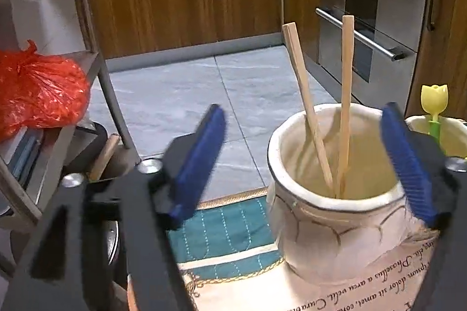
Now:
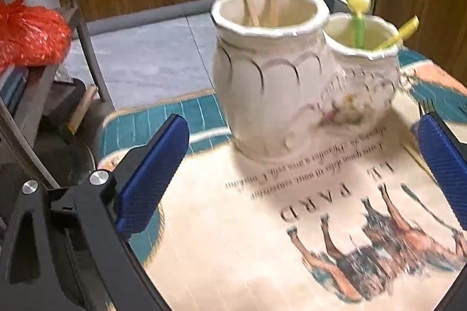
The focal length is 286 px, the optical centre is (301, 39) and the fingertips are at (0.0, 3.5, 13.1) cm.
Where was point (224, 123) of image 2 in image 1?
[274, 240]
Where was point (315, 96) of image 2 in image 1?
[394, 241]
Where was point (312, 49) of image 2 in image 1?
[400, 203]
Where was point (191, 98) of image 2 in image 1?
[232, 203]
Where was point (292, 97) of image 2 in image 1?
[370, 253]
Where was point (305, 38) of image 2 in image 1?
[396, 201]
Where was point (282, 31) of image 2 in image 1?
[371, 203]
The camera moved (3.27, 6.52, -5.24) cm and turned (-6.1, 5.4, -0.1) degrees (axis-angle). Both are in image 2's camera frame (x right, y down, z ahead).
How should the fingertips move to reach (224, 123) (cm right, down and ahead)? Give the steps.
Match in image 1: (274, 240)
Lens distortion: too large to triangulate
Depth by eye ≈ 26.9 cm
Right of the camera ≈ -7.7 cm
Down from the camera ≈ 8.4 cm
Offset = (right, down, depth) − fingertips = (-7.7, 8.4, 26.9) − (0.0, 3.5, 13.1) = (-7.7, 4.9, 13.8) cm
Between the fingers? no
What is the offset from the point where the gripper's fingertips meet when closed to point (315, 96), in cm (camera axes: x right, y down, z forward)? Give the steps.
Match in image 1: (394, 241)
Lens distortion: too large to triangulate
Depth by eye ≈ 20.3 cm
Right of the camera = (x − centre x) × depth / focal length = (315 − 301) × 20.3 / 286 = 1.0 cm
Down from the camera = (y − centre y) × depth / focal length = (96 − 39) × 20.3 / 286 = 4.0 cm
Offset = (right, down, depth) − fingertips = (1.0, 4.0, 20.3) − (0.0, 3.5, 13.1) = (1.0, 0.5, 7.2) cm
Between the fingers? no
